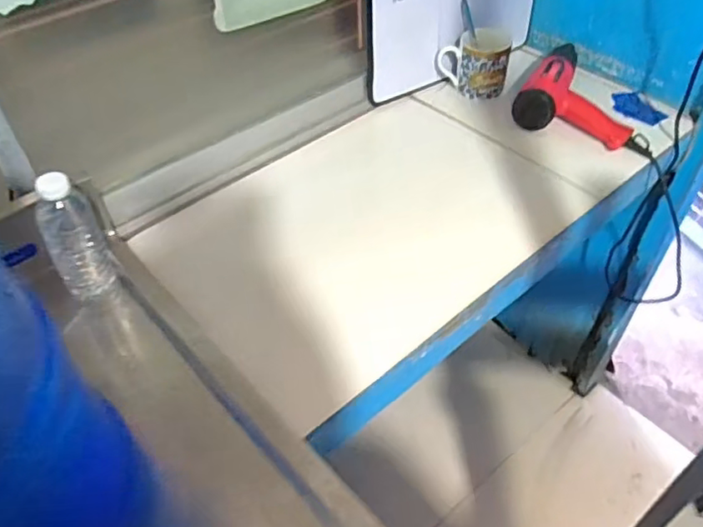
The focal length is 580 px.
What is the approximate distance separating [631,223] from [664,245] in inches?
2.90

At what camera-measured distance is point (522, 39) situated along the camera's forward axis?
46.33 inches

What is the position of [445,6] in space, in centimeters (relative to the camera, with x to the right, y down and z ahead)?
(16.2, -44.3, 100.1)

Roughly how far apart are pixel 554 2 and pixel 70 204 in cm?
94.3

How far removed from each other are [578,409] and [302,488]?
1.18 m

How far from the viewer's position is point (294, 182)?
91.6 centimetres

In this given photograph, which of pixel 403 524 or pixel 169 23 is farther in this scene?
pixel 403 524

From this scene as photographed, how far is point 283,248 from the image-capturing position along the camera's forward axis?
2.656ft

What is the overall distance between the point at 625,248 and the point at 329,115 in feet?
2.22

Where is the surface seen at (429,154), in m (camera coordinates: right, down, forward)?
(0.130, -0.181, 0.968)

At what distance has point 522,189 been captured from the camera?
0.89 meters

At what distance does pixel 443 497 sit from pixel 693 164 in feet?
2.98

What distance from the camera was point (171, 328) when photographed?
687 millimetres

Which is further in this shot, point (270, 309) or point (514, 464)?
point (514, 464)

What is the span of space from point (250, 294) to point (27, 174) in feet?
1.01

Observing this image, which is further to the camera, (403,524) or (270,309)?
(403,524)

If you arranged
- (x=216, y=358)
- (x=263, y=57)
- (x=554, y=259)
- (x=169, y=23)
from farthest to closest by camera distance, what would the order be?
1. (x=263, y=57)
2. (x=169, y=23)
3. (x=554, y=259)
4. (x=216, y=358)

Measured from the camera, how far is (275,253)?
80.0cm

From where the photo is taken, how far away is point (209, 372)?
2.139ft

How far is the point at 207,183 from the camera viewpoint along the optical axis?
907mm

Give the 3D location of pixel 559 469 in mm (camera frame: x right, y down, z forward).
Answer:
(514, 509, 1437)

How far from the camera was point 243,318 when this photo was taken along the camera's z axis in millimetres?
718

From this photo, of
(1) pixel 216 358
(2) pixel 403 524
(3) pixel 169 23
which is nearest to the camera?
(1) pixel 216 358
